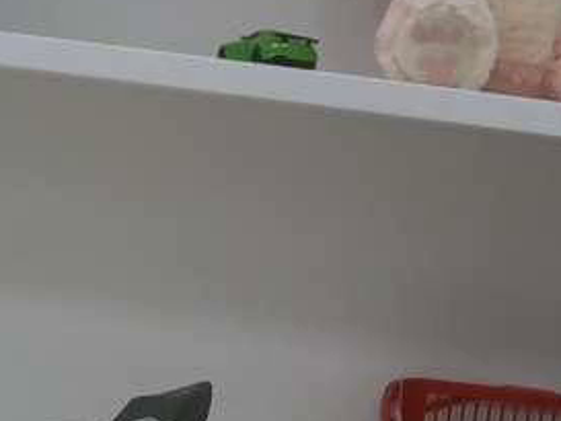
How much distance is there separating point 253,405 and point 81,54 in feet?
1.223

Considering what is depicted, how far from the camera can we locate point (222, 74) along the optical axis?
444mm

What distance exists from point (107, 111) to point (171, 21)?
93 mm

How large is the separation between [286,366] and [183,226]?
0.149m

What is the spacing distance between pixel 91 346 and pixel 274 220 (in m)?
0.194

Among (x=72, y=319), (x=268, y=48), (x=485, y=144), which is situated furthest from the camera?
(x=72, y=319)

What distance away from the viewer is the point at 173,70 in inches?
17.58

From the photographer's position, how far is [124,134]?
69.8 centimetres

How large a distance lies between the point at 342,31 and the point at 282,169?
124mm

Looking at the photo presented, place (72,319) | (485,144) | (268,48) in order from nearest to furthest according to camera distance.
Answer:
(268,48)
(485,144)
(72,319)

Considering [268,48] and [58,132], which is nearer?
[268,48]

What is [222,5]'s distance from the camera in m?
0.675

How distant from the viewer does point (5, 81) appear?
707mm

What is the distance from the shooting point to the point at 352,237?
684 mm

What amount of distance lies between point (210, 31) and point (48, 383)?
13.19 inches

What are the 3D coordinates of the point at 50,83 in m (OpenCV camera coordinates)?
(-0.192, -0.107, 0.703)

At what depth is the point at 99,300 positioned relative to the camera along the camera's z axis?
71.5cm

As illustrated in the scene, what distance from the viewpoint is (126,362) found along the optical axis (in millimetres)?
718

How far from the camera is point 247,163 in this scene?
688mm

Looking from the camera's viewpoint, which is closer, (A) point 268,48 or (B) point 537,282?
(A) point 268,48

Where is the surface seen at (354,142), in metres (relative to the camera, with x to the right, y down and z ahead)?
(0.063, -0.057, 0.676)

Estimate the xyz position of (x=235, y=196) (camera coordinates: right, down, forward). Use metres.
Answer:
(-0.037, -0.012, 0.692)
